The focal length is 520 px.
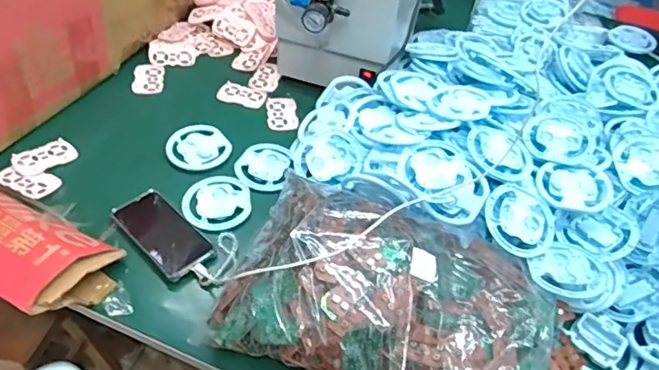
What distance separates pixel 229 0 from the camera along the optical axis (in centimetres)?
118.5

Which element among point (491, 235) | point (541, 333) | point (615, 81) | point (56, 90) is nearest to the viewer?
point (541, 333)

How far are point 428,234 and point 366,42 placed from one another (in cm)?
39.5

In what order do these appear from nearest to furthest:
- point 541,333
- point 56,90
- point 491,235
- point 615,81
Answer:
point 541,333
point 491,235
point 56,90
point 615,81

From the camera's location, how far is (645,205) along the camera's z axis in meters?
0.775

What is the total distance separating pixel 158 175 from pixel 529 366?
60.3 centimetres

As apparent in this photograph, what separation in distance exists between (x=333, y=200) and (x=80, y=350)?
2.658ft

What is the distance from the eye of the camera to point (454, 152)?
78.2 centimetres

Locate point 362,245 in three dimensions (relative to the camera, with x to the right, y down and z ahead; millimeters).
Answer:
(41, 74, 644)

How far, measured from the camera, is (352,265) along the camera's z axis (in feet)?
2.090

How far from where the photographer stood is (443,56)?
1.050 m

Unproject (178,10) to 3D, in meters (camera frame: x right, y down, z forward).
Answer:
(-0.334, -0.387, 1.151)

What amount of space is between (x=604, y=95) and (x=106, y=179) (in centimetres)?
91.2

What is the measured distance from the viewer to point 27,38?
2.538 feet

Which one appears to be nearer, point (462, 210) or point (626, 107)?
point (462, 210)

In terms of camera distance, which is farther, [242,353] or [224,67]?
[224,67]

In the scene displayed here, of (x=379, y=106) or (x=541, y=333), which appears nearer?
(x=541, y=333)

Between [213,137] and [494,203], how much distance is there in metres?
0.481

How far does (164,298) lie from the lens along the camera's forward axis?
0.712m

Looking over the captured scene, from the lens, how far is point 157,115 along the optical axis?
0.948m

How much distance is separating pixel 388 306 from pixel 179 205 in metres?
0.373

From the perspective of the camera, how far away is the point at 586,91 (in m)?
1.018

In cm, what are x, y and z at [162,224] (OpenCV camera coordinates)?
(-39.6, 9.4, 124.4)
